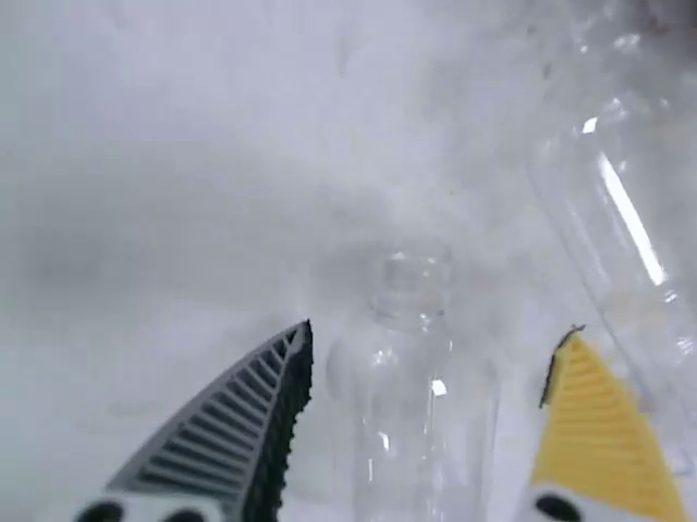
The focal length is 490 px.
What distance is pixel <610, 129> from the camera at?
11.4 centimetres
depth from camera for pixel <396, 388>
14.7 centimetres
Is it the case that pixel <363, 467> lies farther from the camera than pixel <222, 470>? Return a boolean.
true
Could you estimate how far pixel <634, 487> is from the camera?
7.9 centimetres
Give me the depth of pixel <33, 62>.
10.8 centimetres
